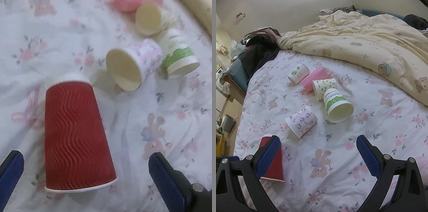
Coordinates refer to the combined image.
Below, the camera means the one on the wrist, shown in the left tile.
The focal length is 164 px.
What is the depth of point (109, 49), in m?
0.262
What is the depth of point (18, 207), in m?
0.185
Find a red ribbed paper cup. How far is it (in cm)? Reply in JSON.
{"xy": [77, 137], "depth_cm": 16.2}
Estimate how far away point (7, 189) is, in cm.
8.2
